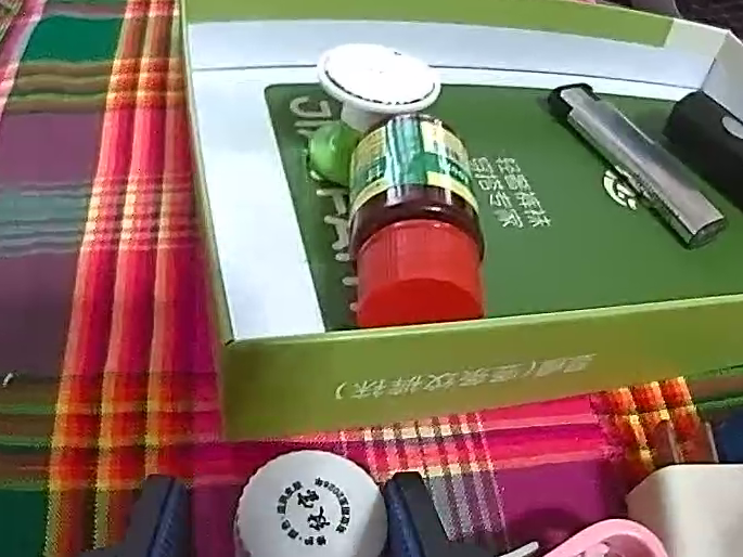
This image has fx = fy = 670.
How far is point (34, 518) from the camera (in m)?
0.125
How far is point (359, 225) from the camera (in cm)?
14.8
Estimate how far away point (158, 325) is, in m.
0.156
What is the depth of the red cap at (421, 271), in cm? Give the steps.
Actual size ≈ 2.6 cm
Edges: (358, 276), (479, 267)
Apparent size = √((479 - 358)² + (276 - 267)²) = 121 px
Distance from the camera = focal length · actual size / apparent size = 670 · 2.6 / 121 = 14.4 cm
